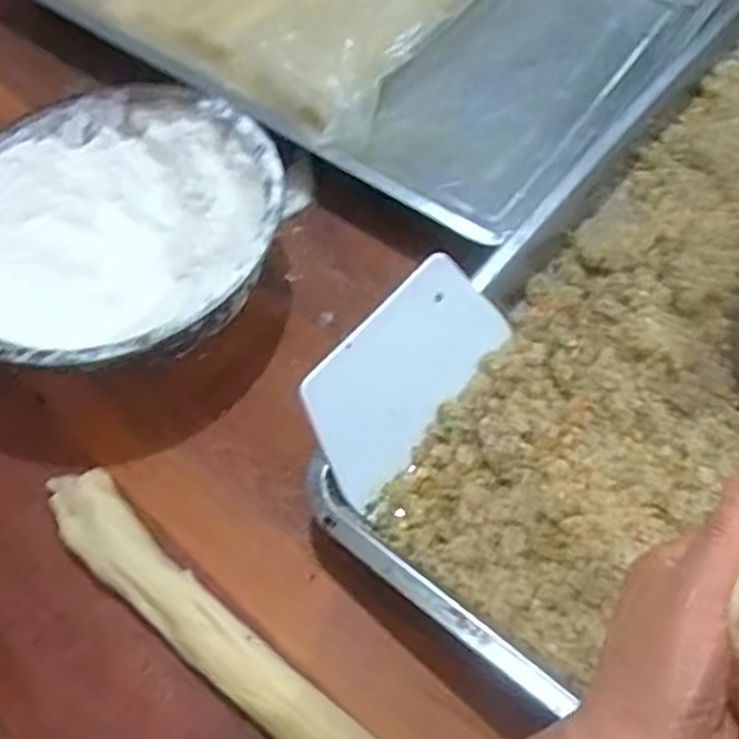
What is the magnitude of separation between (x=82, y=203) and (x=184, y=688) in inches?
13.02

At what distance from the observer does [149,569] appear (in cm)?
43.9

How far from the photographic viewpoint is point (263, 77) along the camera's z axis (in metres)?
0.567

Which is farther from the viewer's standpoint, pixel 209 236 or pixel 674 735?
pixel 209 236

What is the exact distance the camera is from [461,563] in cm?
41.7

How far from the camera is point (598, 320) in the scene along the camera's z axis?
18.42 inches

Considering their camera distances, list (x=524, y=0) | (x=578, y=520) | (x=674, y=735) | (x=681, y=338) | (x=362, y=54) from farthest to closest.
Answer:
(x=524, y=0)
(x=362, y=54)
(x=681, y=338)
(x=578, y=520)
(x=674, y=735)

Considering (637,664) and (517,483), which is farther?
(517,483)

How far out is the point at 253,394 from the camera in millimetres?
514

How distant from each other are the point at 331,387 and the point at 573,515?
0.495ft

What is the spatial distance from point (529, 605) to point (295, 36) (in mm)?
430

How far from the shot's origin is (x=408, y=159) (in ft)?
1.924

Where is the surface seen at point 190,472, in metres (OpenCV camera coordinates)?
(-0.113, 0.065, 0.499)

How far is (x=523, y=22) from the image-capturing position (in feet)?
2.137

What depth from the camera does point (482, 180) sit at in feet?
1.891

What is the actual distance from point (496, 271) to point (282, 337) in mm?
155

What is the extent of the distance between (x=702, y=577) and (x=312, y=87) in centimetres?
42.8

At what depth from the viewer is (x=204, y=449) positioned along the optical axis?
502mm

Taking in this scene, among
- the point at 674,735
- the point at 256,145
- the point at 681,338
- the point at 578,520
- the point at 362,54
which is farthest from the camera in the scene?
the point at 362,54

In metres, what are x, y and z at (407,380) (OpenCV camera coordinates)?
(0.024, 0.006, 0.454)

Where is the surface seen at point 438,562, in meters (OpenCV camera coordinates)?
(0.039, 0.106, 0.422)

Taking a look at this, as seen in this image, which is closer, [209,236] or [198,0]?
[209,236]

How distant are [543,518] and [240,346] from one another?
0.255m
